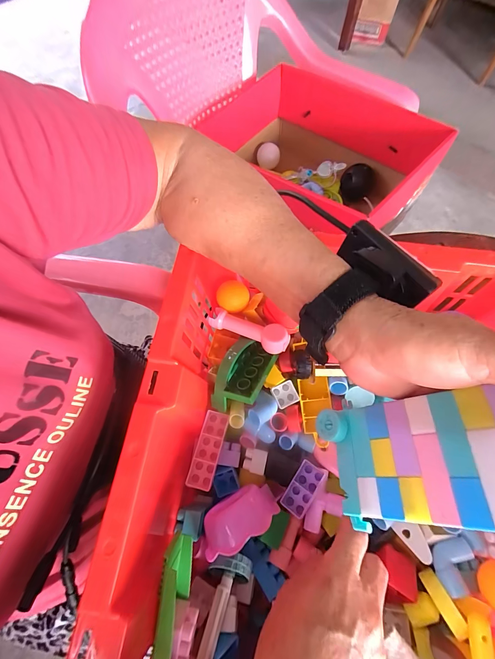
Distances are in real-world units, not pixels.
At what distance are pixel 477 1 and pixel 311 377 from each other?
2356mm

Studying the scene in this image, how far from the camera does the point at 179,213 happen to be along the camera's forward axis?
22.7cm

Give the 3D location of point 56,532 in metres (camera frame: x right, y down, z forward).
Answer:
(-0.154, 0.164, 0.230)

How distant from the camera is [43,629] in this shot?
316mm

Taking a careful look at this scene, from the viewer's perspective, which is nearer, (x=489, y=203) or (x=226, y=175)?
(x=226, y=175)

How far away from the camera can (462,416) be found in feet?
0.536

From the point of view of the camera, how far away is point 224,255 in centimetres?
22.7

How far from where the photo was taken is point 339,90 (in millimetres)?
543

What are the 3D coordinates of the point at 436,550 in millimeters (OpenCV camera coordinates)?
(167, 195, 249)

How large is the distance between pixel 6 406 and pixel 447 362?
268 millimetres

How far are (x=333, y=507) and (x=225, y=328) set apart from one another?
211 mm

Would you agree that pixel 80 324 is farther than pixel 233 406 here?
No

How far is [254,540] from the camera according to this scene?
28.9 cm

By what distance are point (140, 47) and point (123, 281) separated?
0.382 metres

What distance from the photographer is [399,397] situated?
0.641ft

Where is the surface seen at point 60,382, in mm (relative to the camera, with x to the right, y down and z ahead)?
(-144, 41, 218)

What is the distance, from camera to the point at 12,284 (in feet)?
0.641

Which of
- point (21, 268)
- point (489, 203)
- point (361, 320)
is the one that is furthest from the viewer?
point (489, 203)

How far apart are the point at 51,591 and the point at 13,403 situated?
0.276 metres

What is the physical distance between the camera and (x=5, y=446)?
0.196 metres

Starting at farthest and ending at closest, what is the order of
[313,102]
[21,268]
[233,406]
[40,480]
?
[313,102] → [233,406] → [40,480] → [21,268]

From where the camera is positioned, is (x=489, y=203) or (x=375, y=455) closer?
(x=375, y=455)
